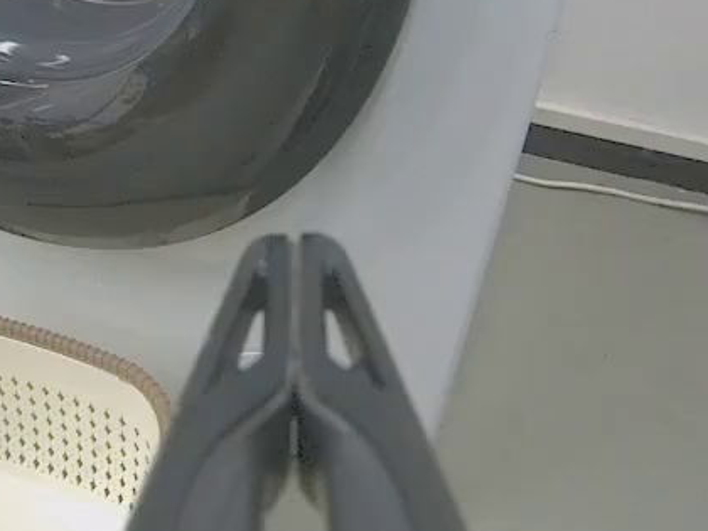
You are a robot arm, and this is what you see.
> What distance separates the surface at (x=602, y=359) from the camera (cm)?
81.9 cm.
> What distance separates the surface at (x=388, y=7) from the camera (cm)?
33.7 cm.
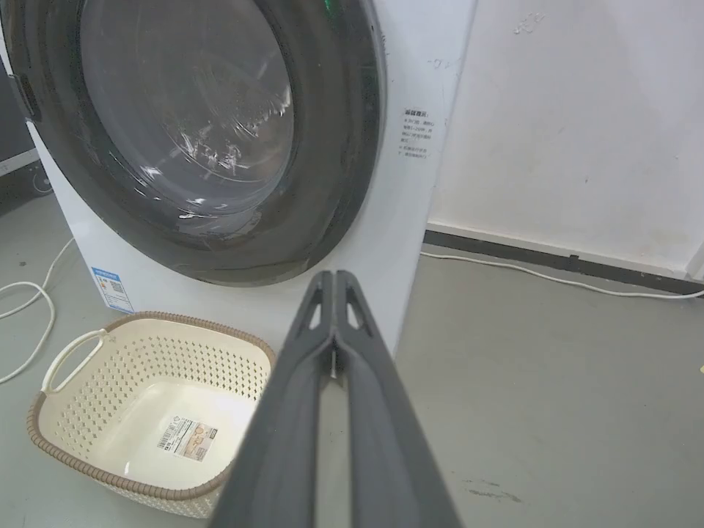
> What distance separates the surface at (x=138, y=398) from the camera (cm)?
59.7 cm.
> What distance separates the surface at (x=186, y=49) from the camera (cm)?
41.0 cm.
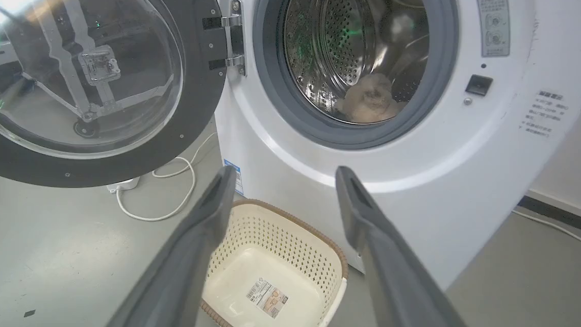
> What distance separates the surface at (x=11, y=82) from the camera (cm)?
29.2 cm.
> What distance separates the surface at (x=436, y=46) from the camera (cm)?
30.3 cm.
